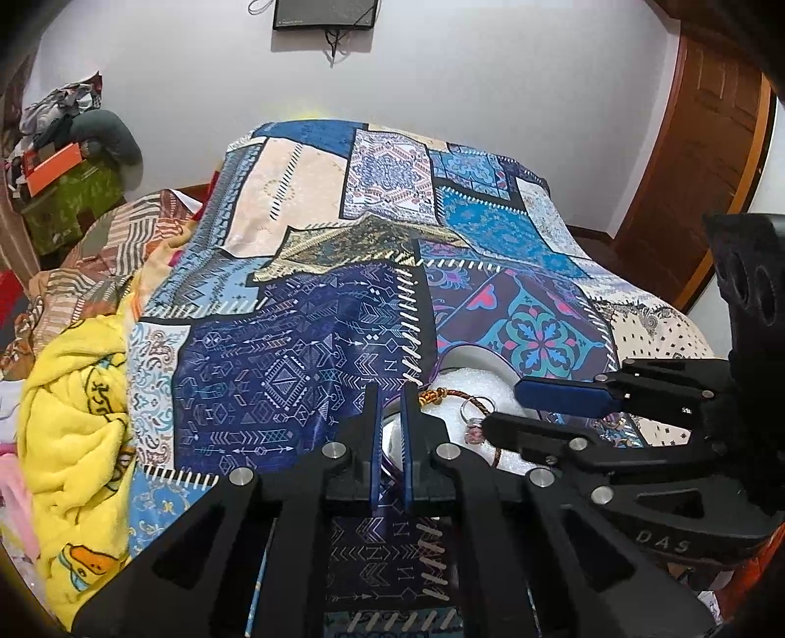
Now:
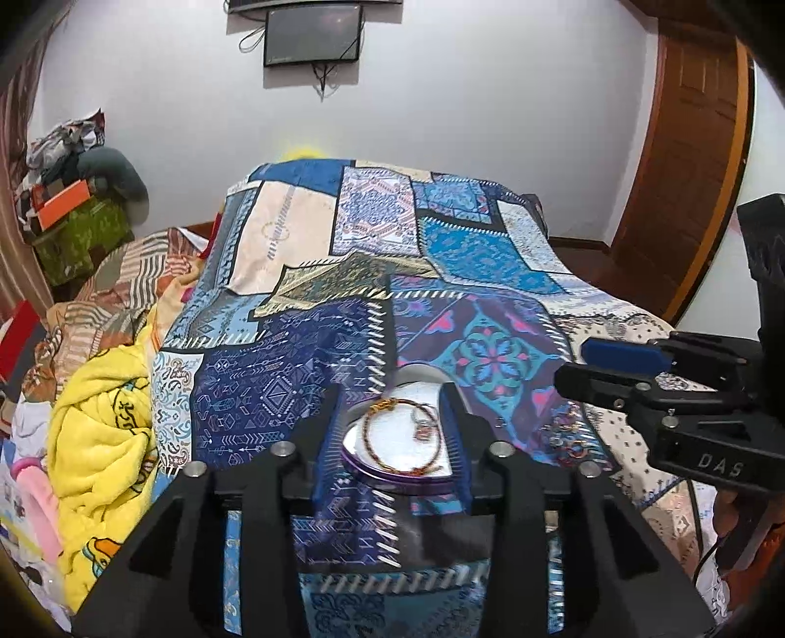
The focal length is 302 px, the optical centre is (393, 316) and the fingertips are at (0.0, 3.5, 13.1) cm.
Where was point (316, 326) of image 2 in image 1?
[335, 293]
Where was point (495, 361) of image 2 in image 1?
[543, 346]
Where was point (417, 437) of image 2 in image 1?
[468, 440]
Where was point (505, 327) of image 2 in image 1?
[549, 308]
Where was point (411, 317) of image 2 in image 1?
[448, 289]
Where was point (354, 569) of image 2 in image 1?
[391, 604]
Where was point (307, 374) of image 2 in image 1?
[325, 355]
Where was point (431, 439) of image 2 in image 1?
[483, 444]
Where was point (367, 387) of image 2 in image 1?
[400, 373]
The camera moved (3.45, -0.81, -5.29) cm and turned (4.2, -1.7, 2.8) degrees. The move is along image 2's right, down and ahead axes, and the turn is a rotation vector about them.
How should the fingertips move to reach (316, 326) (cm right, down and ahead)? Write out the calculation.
Match in image 1: (335, 293)
Lens distortion: small
With the camera's turn undone = (335, 293) rotated by (-4.2, 1.7, -2.8) degrees = (344, 318)
Disparity in x = 344 - 316 = 28 px
Pixels from centre = 344 - 393 = -49 px
Depth = (focal length * move right - pixels from centre * move ahead) / disparity = (302 * 3.45 - (-49) * (-5.29)) / 28 = (1041.9 - 259.21) / 28 = 782.69 / 28 = 28.0 cm
Right of the camera ≈ -7.3 cm
Down from the camera ≈ 1.0 cm
Offset = (right, down, depth) - fingertips = (-7.3, 1.0, 28.0) - (0.0, 3.5, 13.1) = (-7.3, -2.5, 14.9) cm
Would the fingertips close on that exact spot? no
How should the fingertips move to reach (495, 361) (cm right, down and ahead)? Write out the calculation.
Match in image 1: (543, 346)
Lens distortion: too large to triangulate
Depth ≈ 27.2 cm
Right of the camera ≈ 9.6 cm
Down from the camera ≈ 4.3 cm
Offset = (right, down, depth) - fingertips = (9.6, 4.3, 27.2) - (0.0, 3.5, 13.1) = (9.6, 0.8, 14.1) cm
Would the fingertips close on that exact spot? no
